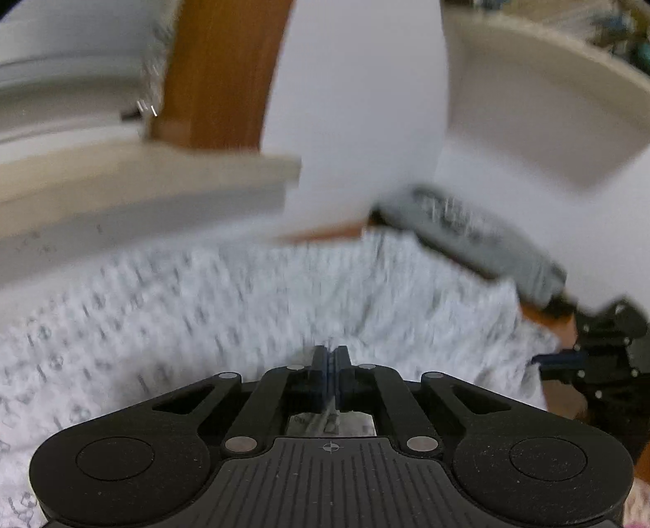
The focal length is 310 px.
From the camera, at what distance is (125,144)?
251 mm

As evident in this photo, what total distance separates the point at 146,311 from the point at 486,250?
47.1 centimetres

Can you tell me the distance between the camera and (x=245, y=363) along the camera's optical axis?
0.190 meters

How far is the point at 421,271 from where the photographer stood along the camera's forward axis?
387 mm

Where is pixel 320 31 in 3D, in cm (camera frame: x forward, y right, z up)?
(26.7, -0.6, 25.4)

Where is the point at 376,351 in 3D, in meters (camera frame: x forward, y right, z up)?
(0.224, 0.038, -0.066)

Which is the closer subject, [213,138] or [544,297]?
[213,138]

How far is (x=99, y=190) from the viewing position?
16.1 cm

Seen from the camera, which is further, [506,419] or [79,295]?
[79,295]

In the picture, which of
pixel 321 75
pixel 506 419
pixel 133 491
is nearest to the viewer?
pixel 133 491

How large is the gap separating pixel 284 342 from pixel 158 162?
0.541ft

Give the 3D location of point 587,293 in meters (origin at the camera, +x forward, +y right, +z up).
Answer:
(0.585, 0.677, -0.064)

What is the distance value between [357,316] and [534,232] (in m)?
0.635

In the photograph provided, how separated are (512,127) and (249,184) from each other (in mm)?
675

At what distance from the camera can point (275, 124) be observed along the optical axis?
29.8 centimetres

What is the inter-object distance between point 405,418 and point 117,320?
0.205m

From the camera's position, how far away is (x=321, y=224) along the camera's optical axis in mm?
453

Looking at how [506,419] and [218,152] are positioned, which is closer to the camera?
[506,419]

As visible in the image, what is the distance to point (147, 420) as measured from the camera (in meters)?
0.063

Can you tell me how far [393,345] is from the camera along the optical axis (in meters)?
0.235

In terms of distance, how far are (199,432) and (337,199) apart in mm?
419

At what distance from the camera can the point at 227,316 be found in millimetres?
218

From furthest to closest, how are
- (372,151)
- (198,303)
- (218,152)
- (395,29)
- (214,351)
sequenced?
(372,151) → (395,29) → (218,152) → (198,303) → (214,351)
